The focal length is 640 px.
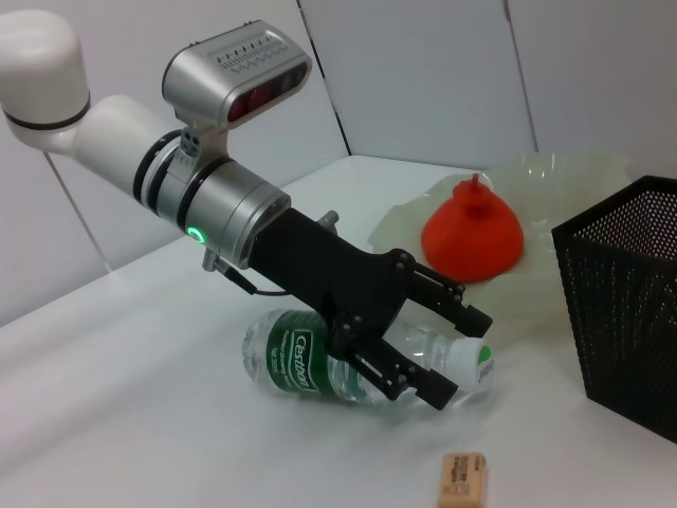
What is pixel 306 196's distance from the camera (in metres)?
0.91

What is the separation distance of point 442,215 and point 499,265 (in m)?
0.07

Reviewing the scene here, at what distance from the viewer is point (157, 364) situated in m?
0.59

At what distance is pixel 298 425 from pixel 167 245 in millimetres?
535

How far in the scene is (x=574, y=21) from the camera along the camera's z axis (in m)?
0.57

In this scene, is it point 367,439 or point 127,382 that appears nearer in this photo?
point 367,439

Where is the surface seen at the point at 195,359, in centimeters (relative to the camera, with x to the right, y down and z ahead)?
(-13.6, 9.3, 57.9)

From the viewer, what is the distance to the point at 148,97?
86.5cm

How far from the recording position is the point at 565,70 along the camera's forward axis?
0.60 m

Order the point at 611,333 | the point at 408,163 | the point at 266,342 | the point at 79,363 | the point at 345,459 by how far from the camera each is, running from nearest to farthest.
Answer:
the point at 611,333 < the point at 345,459 < the point at 266,342 < the point at 79,363 < the point at 408,163

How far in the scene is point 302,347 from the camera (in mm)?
427

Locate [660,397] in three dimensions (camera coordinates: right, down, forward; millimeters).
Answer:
(156, 70, 320)

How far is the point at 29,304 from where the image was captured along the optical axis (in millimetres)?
863

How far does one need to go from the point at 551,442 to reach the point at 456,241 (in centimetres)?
19.7

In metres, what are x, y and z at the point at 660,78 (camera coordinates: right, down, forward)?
(0.255, -0.144, 0.524)

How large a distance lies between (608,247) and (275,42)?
203 mm

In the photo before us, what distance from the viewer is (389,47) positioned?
31.85 inches

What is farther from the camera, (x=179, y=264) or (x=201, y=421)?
(x=179, y=264)

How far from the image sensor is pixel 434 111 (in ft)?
2.61

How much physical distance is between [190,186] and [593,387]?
0.844 ft

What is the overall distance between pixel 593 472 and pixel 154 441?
311 mm

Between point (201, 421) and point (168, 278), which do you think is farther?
point (168, 278)

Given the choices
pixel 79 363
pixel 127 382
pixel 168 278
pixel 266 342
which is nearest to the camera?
pixel 266 342
